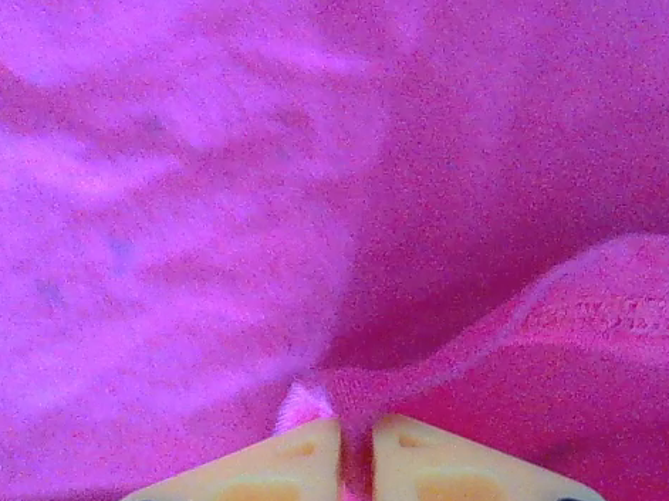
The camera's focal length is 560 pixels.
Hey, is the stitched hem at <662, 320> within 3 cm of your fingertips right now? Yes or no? no
